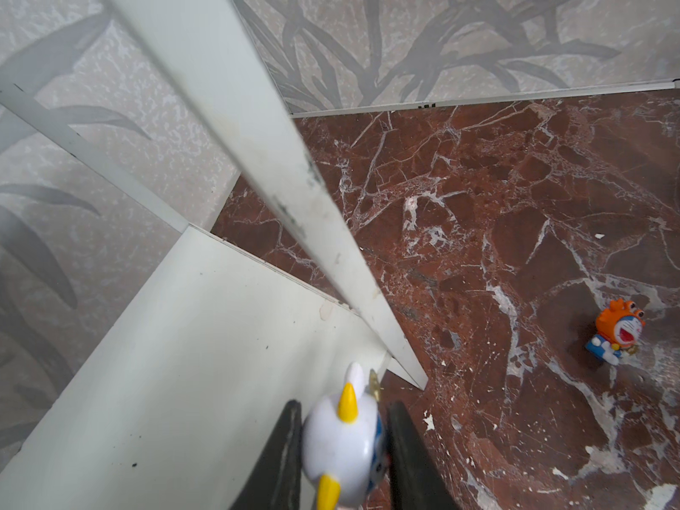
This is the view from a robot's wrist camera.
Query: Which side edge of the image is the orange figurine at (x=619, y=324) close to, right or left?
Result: Right.
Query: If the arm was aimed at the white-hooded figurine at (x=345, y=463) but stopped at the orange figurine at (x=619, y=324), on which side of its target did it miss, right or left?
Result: Right.
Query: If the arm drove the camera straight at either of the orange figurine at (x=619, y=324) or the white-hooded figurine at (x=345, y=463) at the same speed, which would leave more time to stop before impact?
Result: The orange figurine.
